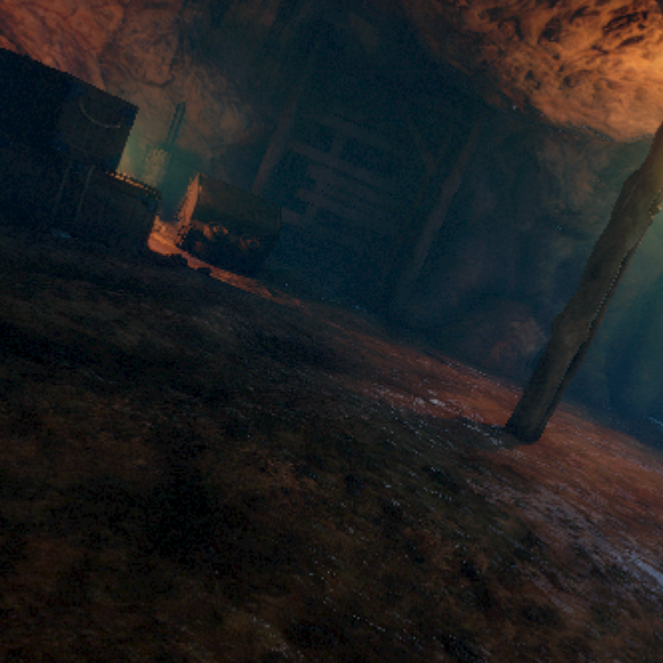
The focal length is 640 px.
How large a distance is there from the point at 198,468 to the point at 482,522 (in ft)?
6.04

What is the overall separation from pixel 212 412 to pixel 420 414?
303cm

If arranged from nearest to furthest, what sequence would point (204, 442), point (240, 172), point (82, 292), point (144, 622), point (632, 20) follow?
point (144, 622) → point (204, 442) → point (82, 292) → point (632, 20) → point (240, 172)

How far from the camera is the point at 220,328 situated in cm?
620

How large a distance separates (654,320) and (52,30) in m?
14.7

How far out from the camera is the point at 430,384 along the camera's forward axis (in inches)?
325

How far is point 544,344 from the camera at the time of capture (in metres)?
13.7

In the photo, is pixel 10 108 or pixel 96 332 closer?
pixel 96 332

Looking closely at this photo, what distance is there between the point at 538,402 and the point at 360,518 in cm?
458

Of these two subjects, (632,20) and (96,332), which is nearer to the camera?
(96,332)

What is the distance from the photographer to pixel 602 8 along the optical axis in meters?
7.50

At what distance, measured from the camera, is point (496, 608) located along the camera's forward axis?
3058 mm

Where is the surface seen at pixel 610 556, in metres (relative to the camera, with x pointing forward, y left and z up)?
(4.36, -1.94, -1.57)

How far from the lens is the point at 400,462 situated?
13.8ft

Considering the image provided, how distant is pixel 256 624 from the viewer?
2179 mm

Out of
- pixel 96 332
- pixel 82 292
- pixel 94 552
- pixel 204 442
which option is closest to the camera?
pixel 94 552

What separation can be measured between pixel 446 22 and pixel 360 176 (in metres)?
4.38

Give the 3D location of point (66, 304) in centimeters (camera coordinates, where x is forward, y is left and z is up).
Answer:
(479, 197, 19)

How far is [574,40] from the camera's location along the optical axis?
826 cm

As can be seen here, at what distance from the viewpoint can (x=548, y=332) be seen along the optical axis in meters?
13.9

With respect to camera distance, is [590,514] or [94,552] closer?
[94,552]

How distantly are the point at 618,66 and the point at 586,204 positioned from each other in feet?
14.1

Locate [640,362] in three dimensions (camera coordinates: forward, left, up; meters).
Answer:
(16.18, -7.85, -0.83)
